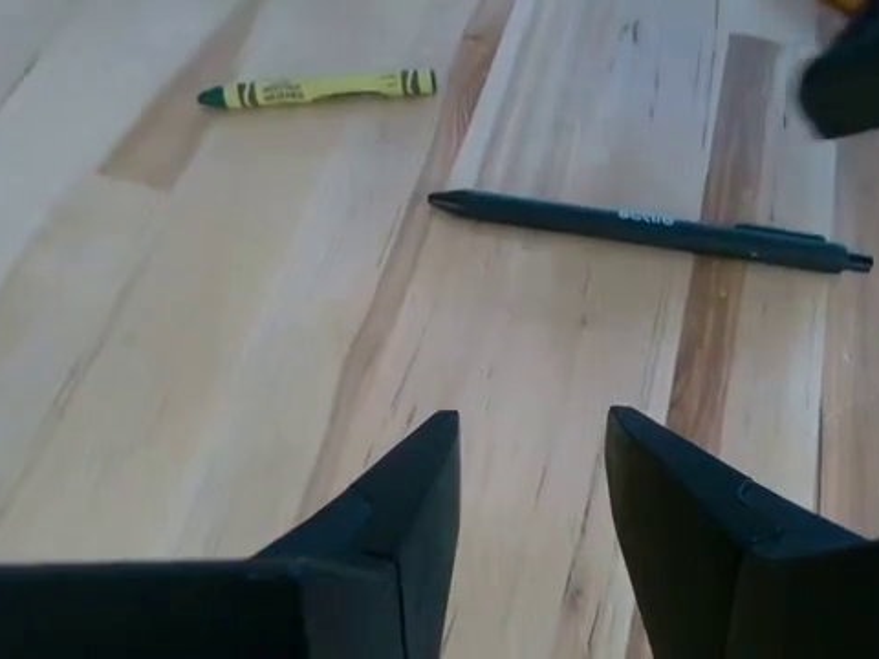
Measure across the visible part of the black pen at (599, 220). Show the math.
True size: about 14.7 cm
Edges: (431, 195), (873, 261)
Apparent size = sqrt((873 - 431)^2 + (261 - 195)^2) = 447 px
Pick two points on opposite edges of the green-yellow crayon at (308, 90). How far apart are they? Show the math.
True size: about 8.9 cm
Edges: (198, 98), (435, 82)
Apparent size = sqrt((435 - 198)^2 + (98 - 82)^2) = 238 px
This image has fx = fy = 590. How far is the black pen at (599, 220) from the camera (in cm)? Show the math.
Depth = focal length * true size / apparent size = 590 * 14.7 / 447 = 19.4 cm
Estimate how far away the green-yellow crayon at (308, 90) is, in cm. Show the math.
Depth = focal length * true size / apparent size = 590 * 8.9 / 238 = 22.1 cm
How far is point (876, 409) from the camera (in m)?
0.177
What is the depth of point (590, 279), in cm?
19.5
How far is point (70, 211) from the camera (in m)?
0.209
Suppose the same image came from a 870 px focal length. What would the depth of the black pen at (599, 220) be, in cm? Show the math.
Depth = focal length * true size / apparent size = 870 * 14.7 / 447 = 28.6 cm
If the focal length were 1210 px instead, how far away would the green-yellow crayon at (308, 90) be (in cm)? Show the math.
Depth = focal length * true size / apparent size = 1210 * 8.9 / 238 = 45.2 cm
